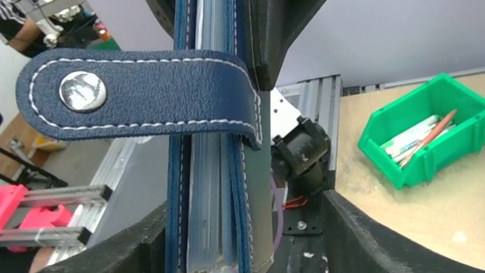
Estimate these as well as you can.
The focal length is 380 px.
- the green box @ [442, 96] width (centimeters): 13.1
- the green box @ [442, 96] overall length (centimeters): 18.7
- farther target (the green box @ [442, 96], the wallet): green box
